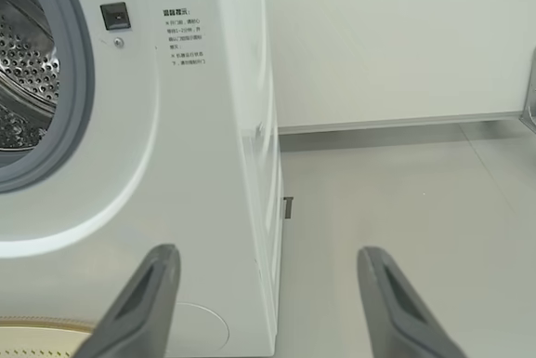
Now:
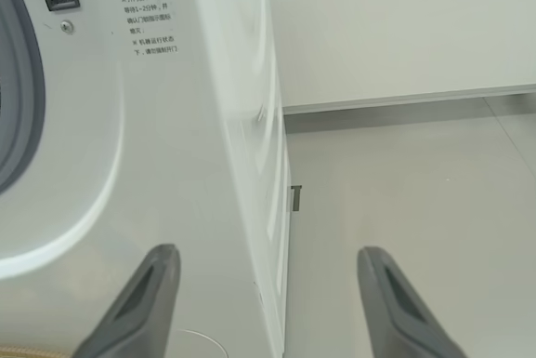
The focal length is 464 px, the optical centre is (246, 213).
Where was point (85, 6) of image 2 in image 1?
[135, 28]
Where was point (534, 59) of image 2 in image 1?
[500, 89]
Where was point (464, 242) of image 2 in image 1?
[438, 247]
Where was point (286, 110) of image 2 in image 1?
[281, 129]
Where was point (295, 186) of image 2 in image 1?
[288, 197]
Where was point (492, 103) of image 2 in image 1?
[466, 129]
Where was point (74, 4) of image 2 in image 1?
[126, 25]
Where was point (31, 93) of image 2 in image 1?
[82, 94]
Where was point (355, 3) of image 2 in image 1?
[343, 36]
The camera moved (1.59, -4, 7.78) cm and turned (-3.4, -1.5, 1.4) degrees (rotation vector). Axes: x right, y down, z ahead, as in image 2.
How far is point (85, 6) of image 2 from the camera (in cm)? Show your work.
Same point in image 1: (135, 28)
Lens distortion: small
Without the rotation = (135, 28) rotated by (3.4, 1.5, -1.4) degrees = (140, -1)
Disparity in x = 140 - 85 = 55 px
Pixels from centre = 140 - 246 = -106 px
Depth = (focal length * move right - pixels from centre * move ahead) / disparity = (464 * 1.59 - (-106) * 7.78) / 55 = (737.76 - (-824.68)) / 55 = 1562.44 / 55 = 28.4 cm
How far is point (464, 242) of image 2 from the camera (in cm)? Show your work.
Same point in image 1: (438, 247)
Lens distortion: small
Without the rotation = (438, 247) rotated by (3.4, 1.5, -1.4) degrees = (452, 215)
Disparity in y = 215 - 242 = -27 px
Pixels from centre = 215 - 213 = 2 px
Depth = (focal length * move down - pixels from centre * move ahead) / disparity = (464 * (-4) - 2 * 7.78) / (-27) = (-1856 - 15.56) / (-27) = -1871.56 / (-27) = 69.3 cm
